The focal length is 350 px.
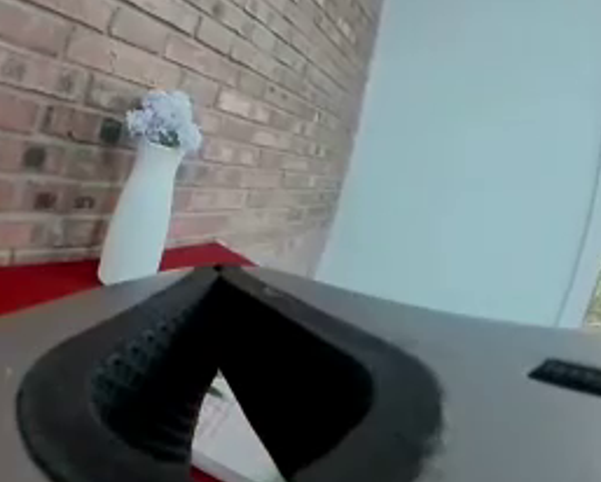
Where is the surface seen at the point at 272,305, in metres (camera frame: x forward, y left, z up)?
(0.099, 0.007, -0.017)

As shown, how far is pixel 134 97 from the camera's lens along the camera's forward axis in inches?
19.67

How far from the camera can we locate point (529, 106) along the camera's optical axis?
1.377 meters

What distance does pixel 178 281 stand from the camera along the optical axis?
10.7 cm

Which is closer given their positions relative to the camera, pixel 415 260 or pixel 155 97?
pixel 155 97

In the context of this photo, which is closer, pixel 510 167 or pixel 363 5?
pixel 363 5

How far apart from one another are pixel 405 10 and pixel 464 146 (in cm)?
69.5

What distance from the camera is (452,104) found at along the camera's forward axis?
4.891 ft

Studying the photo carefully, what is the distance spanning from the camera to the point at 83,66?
1.287 ft

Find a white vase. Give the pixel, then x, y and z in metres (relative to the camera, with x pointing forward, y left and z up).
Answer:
(141,204), at (0.496, 0.232, 0.043)

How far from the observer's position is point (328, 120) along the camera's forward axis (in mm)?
1282

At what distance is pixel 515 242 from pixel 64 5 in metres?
1.723

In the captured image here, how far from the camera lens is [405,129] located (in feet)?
5.194

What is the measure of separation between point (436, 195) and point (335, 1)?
37.14 inches

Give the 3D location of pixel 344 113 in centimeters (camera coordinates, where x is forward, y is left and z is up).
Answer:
(141.9, -19.9, 50.9)

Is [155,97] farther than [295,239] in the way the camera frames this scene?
No

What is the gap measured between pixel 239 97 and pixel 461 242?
122.2 cm

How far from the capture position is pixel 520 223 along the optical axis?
58.30 inches
